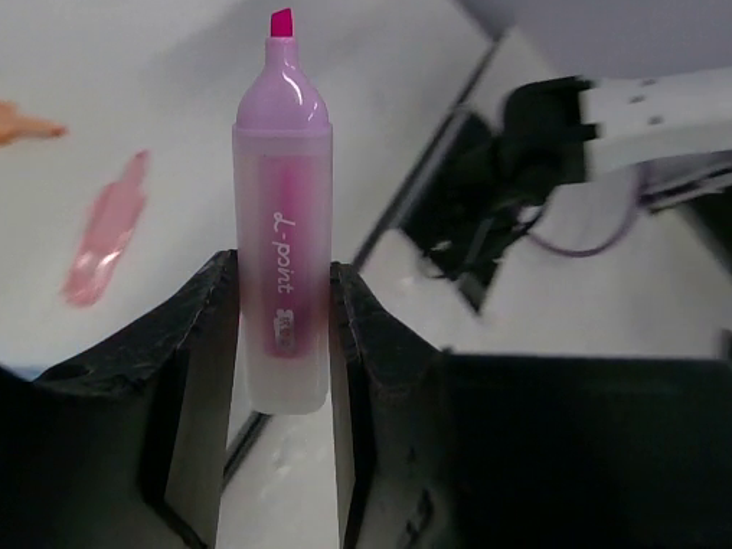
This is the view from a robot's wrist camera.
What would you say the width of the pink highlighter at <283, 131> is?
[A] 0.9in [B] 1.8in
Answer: A
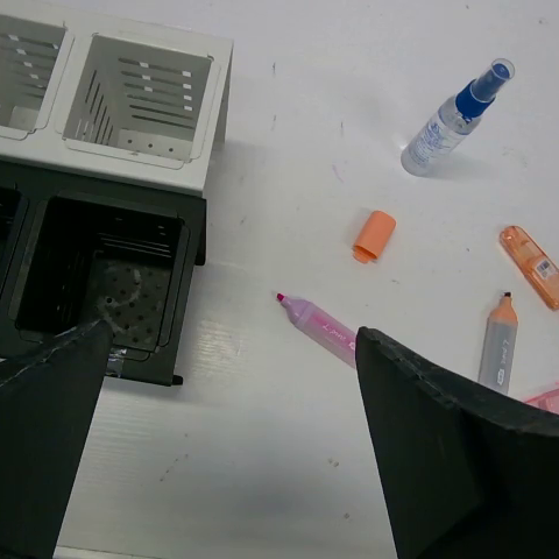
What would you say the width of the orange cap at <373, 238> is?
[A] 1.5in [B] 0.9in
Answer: B
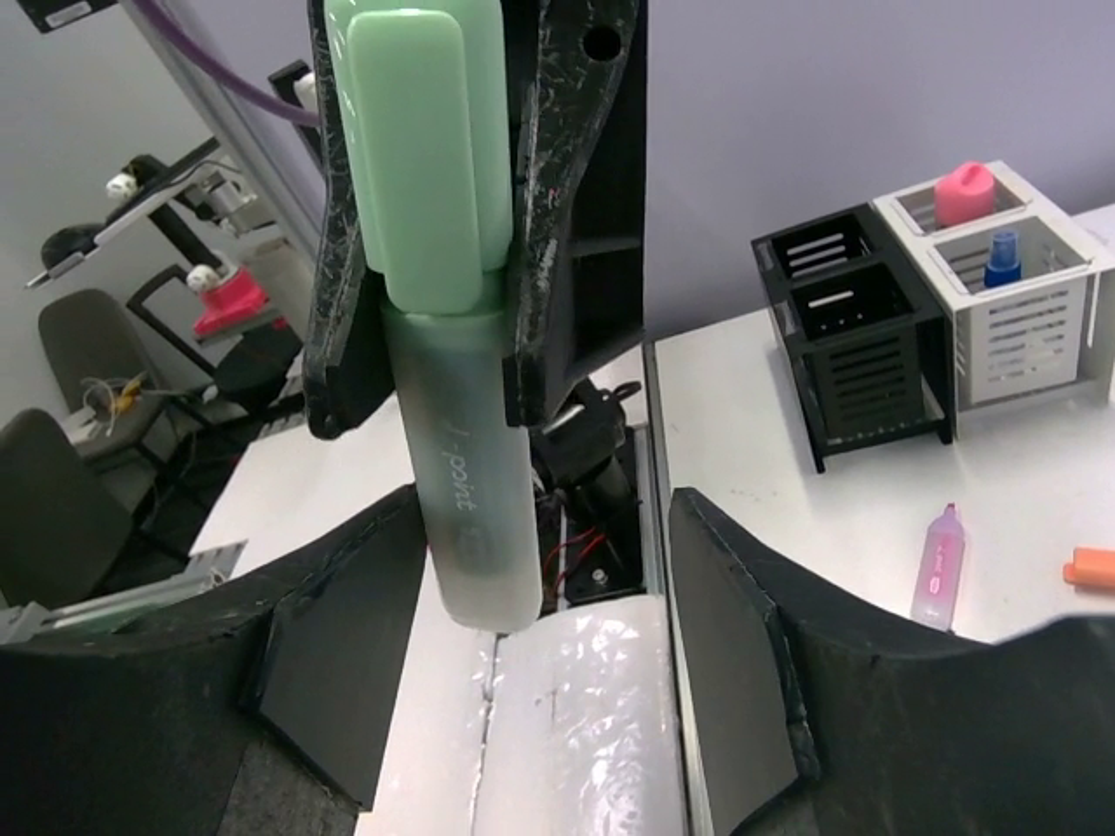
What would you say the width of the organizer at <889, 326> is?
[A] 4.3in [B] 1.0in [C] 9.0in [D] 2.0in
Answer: A
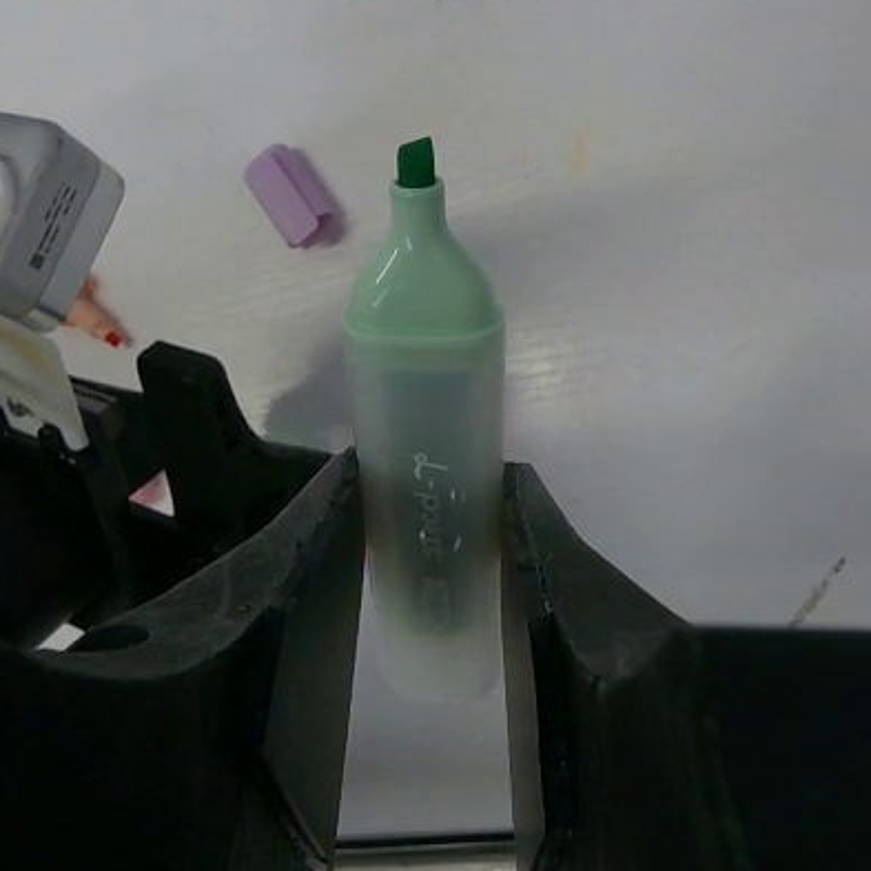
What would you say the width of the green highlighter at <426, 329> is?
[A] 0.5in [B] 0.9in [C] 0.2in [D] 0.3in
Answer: B
